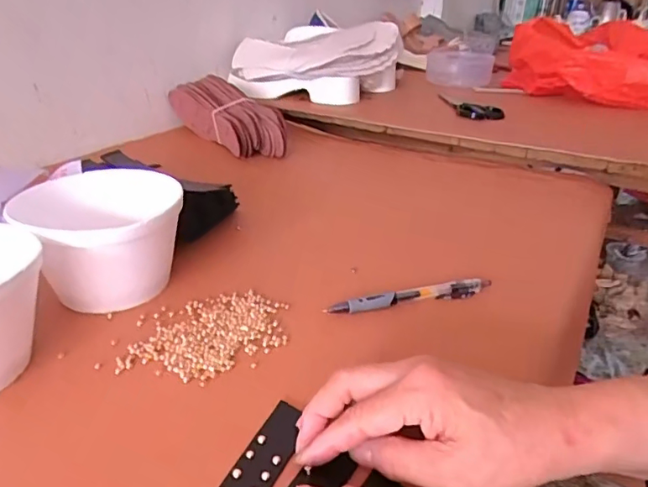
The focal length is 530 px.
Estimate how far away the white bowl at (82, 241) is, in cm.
42.7
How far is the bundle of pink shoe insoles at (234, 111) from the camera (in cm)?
80.9
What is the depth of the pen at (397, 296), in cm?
42.4
